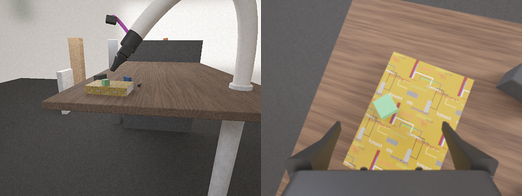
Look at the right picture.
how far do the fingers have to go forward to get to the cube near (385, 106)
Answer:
4.0 cm forward.
